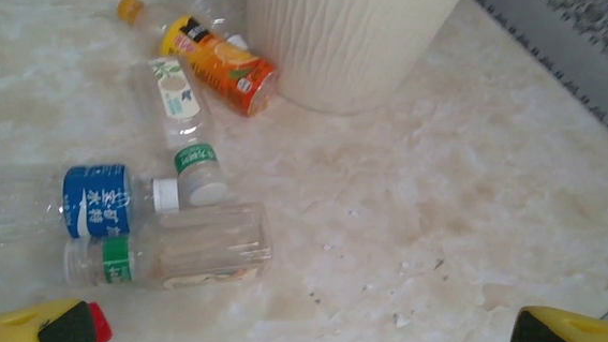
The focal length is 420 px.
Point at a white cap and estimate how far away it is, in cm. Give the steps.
Pixel: (164, 188)
Edges: (164, 179), (167, 211)
Span in the image = sqrt((167 - 164)**2 + (211 - 179)**2) = 32 px
Real span ~ 2.8 cm
Depth = focal length * real span / span in the image = 420 * 2.8 / 32 = 36.8 cm
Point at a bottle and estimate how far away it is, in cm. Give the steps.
Pixel: (219, 243)
Edges: (64, 264), (269, 237)
Span in the image = sqrt((269 - 64)**2 + (264 - 237)**2) = 207 px
Real span ~ 16.0 cm
Depth = focal length * real span / span in the image = 420 * 16.0 / 207 = 32.5 cm
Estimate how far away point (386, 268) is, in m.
0.42
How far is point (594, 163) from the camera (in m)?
0.57
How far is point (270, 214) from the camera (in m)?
0.43
